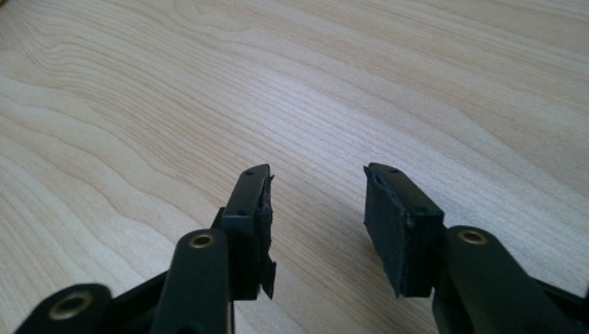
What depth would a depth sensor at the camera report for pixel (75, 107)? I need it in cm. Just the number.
19.0
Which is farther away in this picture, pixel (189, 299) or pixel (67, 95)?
pixel (67, 95)
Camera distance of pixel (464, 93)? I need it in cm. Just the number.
13.8
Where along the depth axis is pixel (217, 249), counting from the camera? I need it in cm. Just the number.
6.7
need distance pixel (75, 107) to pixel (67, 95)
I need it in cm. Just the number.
1.5
